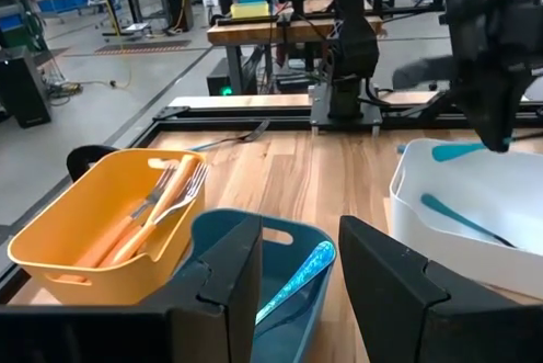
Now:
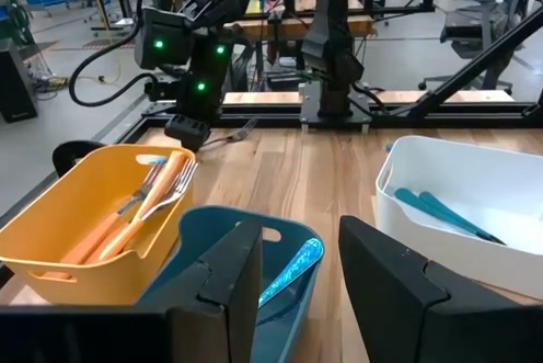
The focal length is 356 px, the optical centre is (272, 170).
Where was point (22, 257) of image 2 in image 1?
[38, 260]
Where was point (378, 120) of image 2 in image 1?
[388, 121]
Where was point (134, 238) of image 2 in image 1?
[146, 242]
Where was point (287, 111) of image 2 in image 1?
[297, 113]
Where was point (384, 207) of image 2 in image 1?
[398, 211]
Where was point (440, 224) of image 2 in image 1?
[456, 229]
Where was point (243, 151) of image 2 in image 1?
[254, 154]
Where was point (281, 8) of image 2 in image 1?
[290, 10]
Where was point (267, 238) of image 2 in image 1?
[279, 241]
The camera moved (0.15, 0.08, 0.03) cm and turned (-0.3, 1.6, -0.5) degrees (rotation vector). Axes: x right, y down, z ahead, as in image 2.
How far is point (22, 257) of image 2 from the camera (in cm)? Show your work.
Match in image 1: (38, 260)
Lens distortion: small
Without the rotation = (38, 260) rotated by (0.3, -1.6, 0.5) degrees = (23, 258)
Shift in x = 23 - 22 = 1 px, too small to triangulate
Depth by eye ≈ 35.1 cm
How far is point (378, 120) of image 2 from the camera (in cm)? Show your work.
Match in image 1: (388, 121)
Lens distortion: small
Without the rotation = (388, 121) rotated by (0.3, -1.6, 0.5) degrees = (378, 120)
Shift in x = 378 - 378 = 0 px, too small to triangulate
Depth by eye ≈ 63.4 cm
